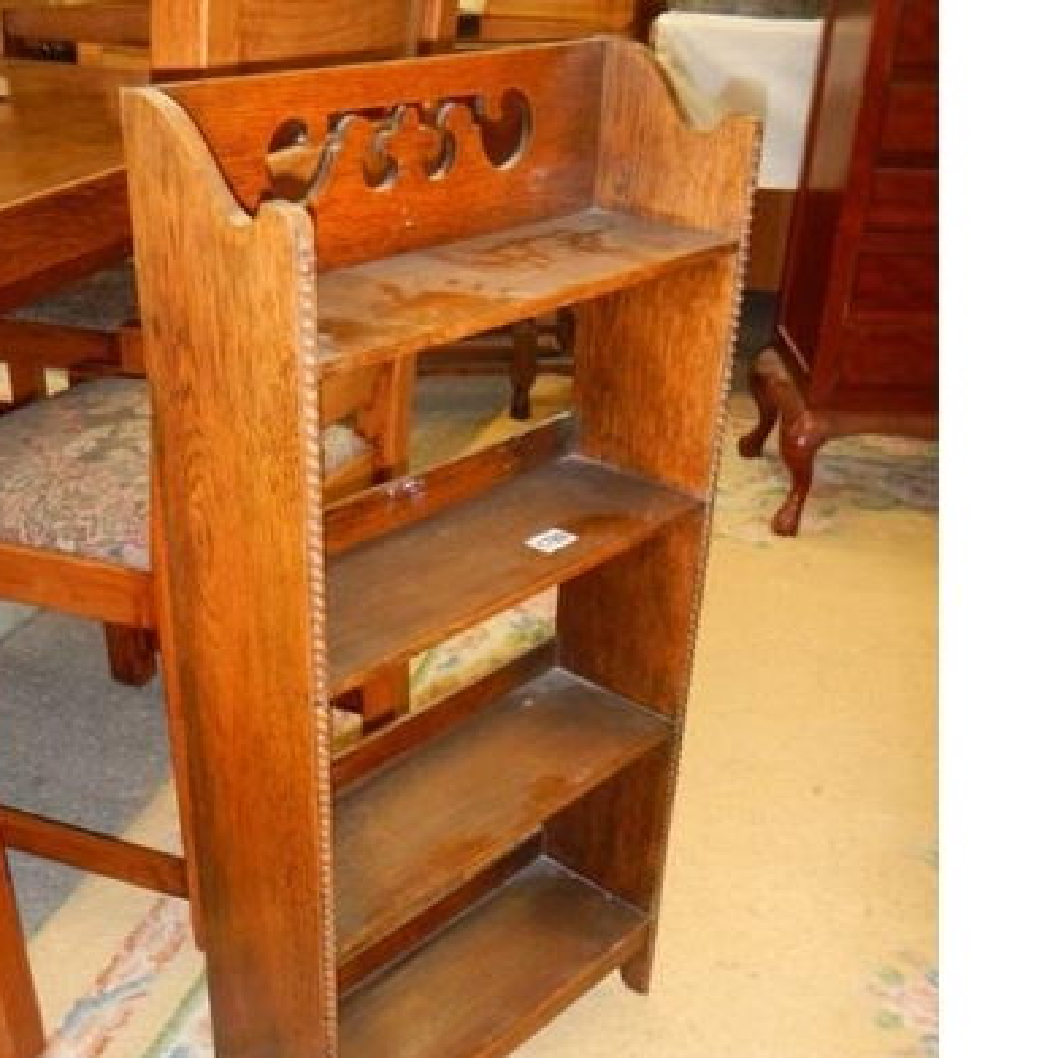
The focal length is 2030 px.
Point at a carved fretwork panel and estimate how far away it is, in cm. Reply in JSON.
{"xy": [415, 147], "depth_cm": 175.8}
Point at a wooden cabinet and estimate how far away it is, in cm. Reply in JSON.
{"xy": [328, 599], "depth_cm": 184.7}
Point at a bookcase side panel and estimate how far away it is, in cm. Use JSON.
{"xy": [247, 626], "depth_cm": 174.1}
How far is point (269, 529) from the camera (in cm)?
167.7
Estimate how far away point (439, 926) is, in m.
2.236
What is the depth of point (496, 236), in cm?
184.2
